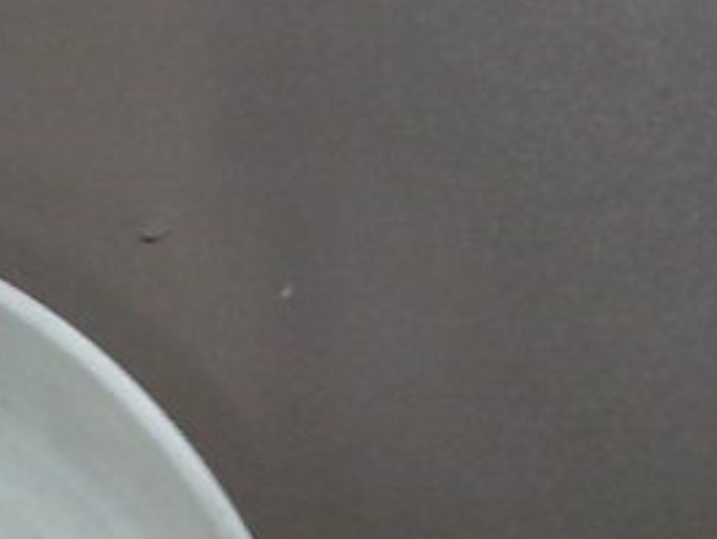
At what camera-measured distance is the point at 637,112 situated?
0.18m

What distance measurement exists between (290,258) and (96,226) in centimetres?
3.3

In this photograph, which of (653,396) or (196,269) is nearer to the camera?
(653,396)

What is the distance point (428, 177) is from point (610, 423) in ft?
0.15

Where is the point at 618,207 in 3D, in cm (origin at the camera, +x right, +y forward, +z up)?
(3.6, 17.7, 0.8)

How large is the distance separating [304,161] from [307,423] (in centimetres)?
4.0

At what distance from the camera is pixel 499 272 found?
7.01 inches

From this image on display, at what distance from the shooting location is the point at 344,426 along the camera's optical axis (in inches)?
6.94

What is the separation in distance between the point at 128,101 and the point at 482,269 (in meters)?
0.06

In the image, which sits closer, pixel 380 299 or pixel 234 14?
pixel 380 299

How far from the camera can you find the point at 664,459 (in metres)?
0.17

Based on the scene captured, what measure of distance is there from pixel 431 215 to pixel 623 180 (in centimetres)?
2.7

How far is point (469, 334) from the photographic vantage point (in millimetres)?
176

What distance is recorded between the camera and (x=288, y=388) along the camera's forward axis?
18.0 centimetres

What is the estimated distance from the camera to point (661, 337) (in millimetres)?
170

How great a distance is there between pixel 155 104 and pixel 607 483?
91 mm

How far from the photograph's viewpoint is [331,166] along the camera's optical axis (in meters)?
0.19

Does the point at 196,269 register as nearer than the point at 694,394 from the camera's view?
No

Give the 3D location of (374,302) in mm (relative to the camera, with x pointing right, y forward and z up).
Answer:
(2, 181, -5)

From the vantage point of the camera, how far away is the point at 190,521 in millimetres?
168

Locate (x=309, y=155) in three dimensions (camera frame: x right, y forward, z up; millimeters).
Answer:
(-7, 190, 17)
